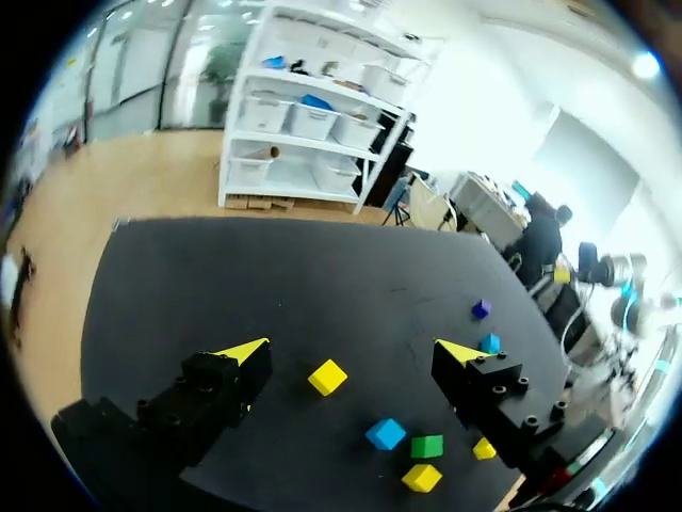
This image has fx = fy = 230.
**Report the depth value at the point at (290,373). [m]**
About 0.240 m.

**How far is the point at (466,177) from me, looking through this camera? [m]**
About 2.701 m.

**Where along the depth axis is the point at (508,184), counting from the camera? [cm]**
About 292.2 cm.

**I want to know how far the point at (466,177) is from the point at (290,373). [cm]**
About 325.8 cm.

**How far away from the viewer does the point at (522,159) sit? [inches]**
About 105.2 in.

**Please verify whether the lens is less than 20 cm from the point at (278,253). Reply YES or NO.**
NO.

